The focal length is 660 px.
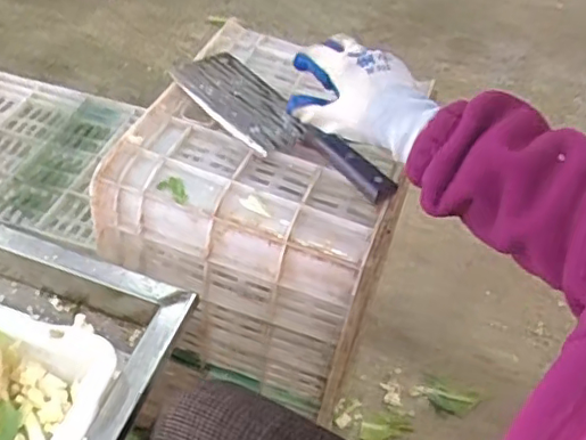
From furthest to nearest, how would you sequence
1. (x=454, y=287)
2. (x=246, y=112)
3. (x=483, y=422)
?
(x=454, y=287), (x=483, y=422), (x=246, y=112)

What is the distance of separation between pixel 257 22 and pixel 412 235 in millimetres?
845

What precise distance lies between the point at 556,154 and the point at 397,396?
2.169 feet

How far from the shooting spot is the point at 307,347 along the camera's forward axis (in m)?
0.669

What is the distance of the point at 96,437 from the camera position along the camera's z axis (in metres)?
0.504

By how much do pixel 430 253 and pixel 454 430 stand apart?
0.351 metres

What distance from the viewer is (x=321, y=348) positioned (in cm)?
66.4

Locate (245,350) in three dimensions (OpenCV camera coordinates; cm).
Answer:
(-5.1, 13.9, 70.5)

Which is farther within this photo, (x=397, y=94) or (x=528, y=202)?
(x=397, y=94)

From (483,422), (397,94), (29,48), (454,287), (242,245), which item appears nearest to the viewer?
(397,94)

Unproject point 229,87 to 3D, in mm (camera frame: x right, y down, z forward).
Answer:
(-67, -140, 696)

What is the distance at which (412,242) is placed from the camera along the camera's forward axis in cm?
126.1

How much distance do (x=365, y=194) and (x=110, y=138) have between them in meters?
0.428

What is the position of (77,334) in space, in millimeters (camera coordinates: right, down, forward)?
(-181, 96, 549)

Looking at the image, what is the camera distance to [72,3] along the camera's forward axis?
1.666 meters

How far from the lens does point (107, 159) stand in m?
0.609

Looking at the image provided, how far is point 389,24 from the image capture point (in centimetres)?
173.9

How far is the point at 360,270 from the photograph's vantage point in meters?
0.576

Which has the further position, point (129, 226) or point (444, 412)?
point (444, 412)

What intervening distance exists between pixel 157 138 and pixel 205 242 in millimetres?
119

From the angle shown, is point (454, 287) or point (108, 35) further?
point (108, 35)

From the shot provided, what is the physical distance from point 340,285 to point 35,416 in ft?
0.919

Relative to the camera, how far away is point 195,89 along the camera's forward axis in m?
0.686
